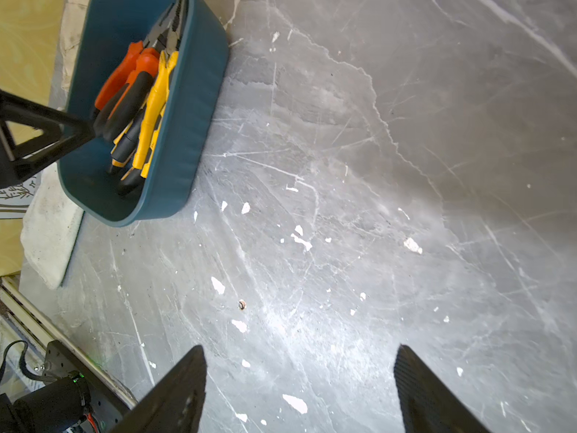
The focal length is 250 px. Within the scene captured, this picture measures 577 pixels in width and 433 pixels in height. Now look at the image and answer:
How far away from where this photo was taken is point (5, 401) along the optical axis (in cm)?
30.2

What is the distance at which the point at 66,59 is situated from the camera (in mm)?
411

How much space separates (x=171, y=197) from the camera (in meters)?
0.263

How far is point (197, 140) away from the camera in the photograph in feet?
0.893

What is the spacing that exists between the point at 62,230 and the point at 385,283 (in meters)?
0.472

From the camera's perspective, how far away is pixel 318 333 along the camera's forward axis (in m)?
0.232

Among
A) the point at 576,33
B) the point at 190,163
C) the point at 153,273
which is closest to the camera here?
the point at 576,33

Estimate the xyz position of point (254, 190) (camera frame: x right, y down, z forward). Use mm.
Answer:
(-36, -26, 263)

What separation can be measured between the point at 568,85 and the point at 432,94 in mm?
82

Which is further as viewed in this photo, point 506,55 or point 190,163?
point 190,163

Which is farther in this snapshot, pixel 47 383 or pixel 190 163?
pixel 47 383

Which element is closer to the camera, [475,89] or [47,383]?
[475,89]

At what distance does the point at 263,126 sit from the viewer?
26.0 centimetres

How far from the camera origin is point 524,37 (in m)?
0.175

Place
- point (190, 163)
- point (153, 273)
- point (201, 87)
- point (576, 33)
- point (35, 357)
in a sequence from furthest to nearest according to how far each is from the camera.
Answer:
point (35, 357)
point (153, 273)
point (190, 163)
point (201, 87)
point (576, 33)

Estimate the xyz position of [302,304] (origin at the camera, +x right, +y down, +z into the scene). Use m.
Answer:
(0.014, 0.079, 0.238)

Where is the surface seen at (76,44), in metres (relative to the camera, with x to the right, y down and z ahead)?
(-0.329, -0.249, 0.394)

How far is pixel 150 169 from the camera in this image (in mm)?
232

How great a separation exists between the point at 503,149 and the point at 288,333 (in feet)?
0.753

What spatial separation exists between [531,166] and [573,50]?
75mm

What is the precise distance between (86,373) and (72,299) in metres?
0.107

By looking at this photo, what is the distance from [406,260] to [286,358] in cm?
14.6

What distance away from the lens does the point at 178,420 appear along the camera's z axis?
0.077 metres
